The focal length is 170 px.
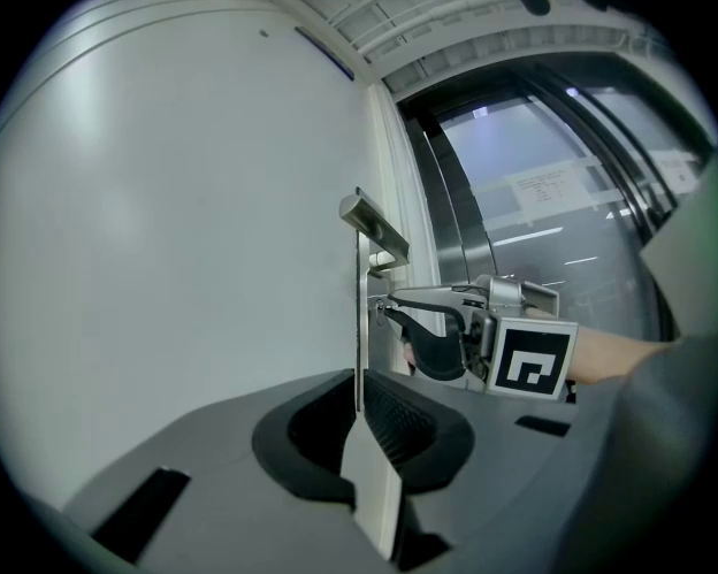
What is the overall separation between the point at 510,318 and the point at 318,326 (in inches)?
6.26

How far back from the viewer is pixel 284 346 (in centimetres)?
13.7

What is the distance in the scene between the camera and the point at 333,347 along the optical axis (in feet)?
0.585

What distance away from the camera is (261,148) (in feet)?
0.458

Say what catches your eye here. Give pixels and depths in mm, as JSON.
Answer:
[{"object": "handle", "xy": [375, 226], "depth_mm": 159}]

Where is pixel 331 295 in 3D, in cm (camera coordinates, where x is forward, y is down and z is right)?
(19.1, 0.9, -3.0)

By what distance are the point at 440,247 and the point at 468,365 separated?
1.765 feet

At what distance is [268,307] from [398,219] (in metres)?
0.284

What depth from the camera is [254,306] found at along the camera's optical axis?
123 millimetres

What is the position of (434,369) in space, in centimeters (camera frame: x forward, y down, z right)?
(13.2, 7.0, 6.3)

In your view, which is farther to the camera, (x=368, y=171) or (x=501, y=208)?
(x=501, y=208)

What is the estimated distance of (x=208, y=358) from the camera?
0.089 m

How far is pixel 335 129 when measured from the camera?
10.15 inches

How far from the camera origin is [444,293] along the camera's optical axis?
166mm

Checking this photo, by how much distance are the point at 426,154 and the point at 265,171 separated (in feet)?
3.115

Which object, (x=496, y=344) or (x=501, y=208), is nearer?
(x=496, y=344)

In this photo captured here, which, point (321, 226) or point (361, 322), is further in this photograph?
point (361, 322)

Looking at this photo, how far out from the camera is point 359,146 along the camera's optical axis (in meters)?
0.320
